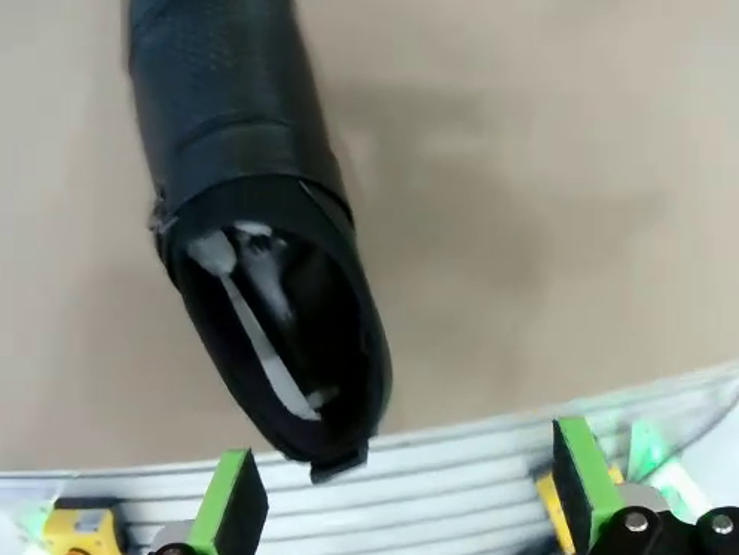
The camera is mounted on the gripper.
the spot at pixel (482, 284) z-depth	29.0 centimeters
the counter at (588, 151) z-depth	27.5 centimeters
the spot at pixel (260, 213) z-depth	17.5 centimeters
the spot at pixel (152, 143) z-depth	20.3 centimeters
